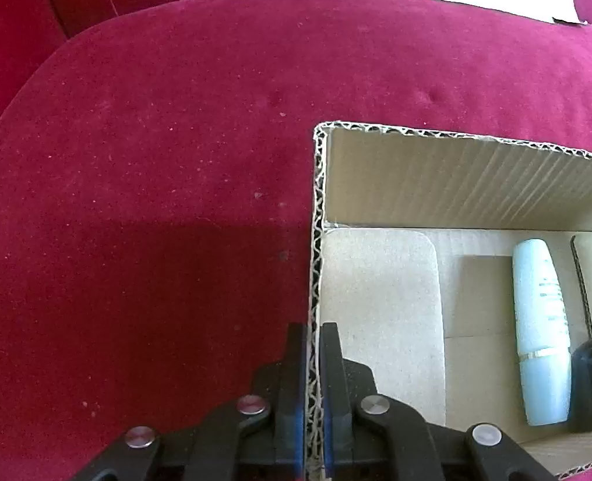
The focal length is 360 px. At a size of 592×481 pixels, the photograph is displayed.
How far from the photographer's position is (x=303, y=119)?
263 mm

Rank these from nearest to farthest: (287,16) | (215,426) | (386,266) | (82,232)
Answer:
(215,426) → (386,266) → (82,232) → (287,16)

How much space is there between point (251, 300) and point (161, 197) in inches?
4.00

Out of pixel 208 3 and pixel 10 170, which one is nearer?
pixel 10 170

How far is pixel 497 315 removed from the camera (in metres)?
0.164

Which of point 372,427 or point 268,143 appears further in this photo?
point 268,143

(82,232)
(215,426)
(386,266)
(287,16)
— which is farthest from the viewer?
(287,16)

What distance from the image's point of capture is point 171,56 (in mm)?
326

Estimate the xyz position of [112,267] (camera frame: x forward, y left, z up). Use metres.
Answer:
(0.211, 0.120, -0.018)

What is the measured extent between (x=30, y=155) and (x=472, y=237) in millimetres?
385

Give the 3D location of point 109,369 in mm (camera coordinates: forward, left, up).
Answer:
(179, 109, -75)

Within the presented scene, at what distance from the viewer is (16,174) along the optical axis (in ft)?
0.866

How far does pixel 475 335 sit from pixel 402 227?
0.070 m

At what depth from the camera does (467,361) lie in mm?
154

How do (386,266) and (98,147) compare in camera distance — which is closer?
(386,266)

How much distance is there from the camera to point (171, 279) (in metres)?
0.205

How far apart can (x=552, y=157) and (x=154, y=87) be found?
0.327 meters

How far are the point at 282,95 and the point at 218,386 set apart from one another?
22.5 centimetres

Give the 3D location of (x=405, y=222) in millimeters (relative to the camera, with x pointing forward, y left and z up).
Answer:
(188, -60, 10)

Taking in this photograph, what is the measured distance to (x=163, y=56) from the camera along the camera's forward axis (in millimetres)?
328

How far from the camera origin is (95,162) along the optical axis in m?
0.258

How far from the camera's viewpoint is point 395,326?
159 mm

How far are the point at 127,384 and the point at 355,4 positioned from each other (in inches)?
17.50
